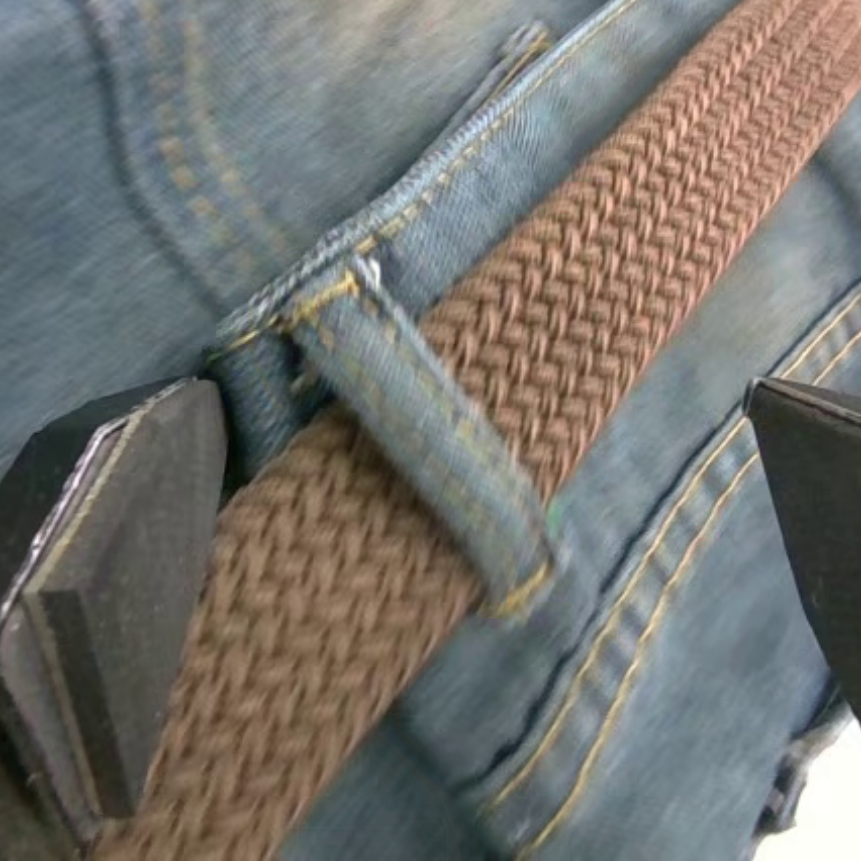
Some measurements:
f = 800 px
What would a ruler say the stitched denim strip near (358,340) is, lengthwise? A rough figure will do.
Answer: About 5 cm
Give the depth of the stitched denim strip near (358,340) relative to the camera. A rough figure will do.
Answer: About 10 cm
